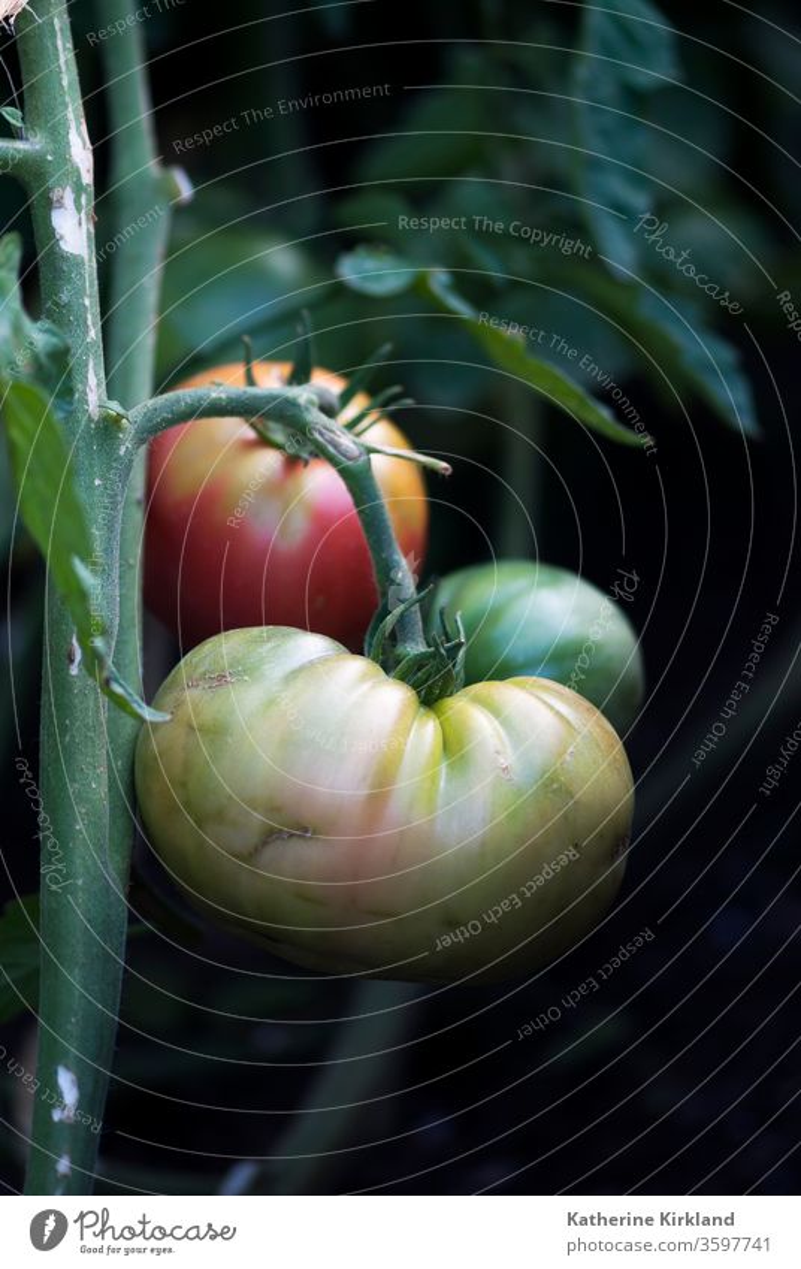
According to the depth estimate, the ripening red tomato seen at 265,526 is 48.2cm from the camera.
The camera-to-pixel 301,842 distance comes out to 41.2cm.
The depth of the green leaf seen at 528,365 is 49.7cm.
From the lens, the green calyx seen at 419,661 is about 43.8cm away.
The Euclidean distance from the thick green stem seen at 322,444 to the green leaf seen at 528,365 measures 7.8cm.
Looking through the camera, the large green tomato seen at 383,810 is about 41.2cm away.
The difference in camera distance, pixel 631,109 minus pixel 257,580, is 10.7cm.
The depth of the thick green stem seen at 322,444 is 44.1cm.
